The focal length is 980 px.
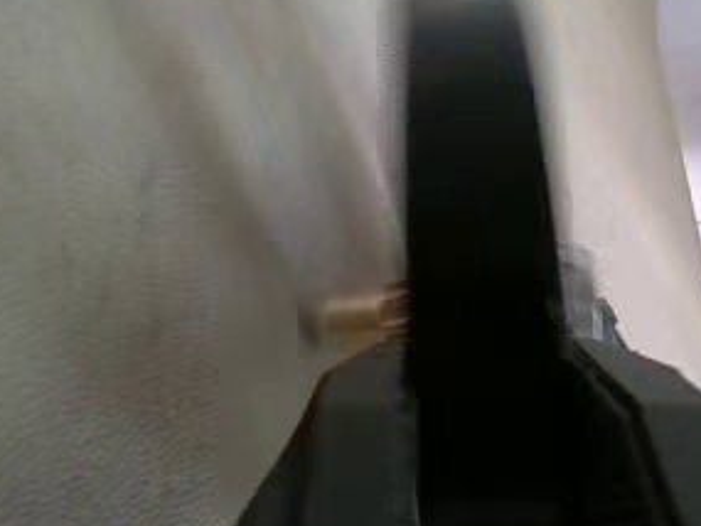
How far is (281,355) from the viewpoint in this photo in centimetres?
12.4

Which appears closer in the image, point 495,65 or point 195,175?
point 495,65

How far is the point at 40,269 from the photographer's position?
92mm

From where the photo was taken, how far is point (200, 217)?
116 millimetres

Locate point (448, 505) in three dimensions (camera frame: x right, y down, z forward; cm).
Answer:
(0.9, 2.2, 8.7)

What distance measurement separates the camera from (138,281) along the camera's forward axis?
0.103m

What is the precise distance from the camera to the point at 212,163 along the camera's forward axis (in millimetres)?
122

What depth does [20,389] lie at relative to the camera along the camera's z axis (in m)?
0.086

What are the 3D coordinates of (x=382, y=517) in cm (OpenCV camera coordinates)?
(0.2, 1.7, 6.6)

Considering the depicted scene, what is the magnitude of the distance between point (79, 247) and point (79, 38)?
0.024 meters

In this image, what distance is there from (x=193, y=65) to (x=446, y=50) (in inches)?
1.51

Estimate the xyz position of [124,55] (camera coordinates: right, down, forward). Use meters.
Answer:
(-0.025, -0.024, 0.112)

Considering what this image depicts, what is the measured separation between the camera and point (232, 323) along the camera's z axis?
4.55 inches

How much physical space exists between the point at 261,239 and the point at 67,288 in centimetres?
3.7

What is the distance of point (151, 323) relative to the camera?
103 mm

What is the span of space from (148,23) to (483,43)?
4.3cm

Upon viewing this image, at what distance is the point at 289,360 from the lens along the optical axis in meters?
0.125

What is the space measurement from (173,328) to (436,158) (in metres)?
0.035
